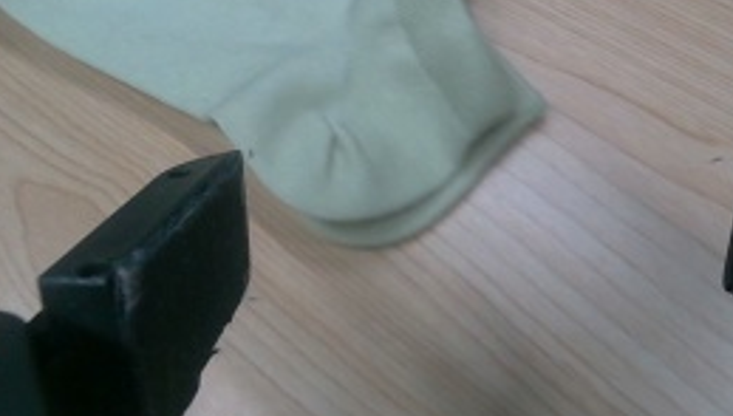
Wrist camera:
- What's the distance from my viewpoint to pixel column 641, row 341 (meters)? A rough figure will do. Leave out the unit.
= 0.14
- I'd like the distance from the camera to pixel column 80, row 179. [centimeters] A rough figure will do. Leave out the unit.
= 19
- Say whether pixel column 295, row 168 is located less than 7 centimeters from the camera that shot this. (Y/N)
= N.
